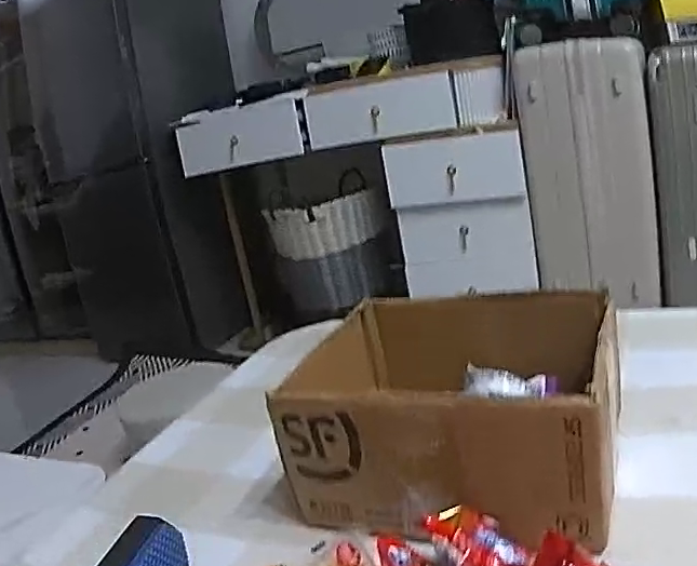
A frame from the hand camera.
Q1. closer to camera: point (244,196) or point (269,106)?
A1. point (269,106)

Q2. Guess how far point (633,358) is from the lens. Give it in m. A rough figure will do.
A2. 0.5

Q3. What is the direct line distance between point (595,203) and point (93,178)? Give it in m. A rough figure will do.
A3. 1.6

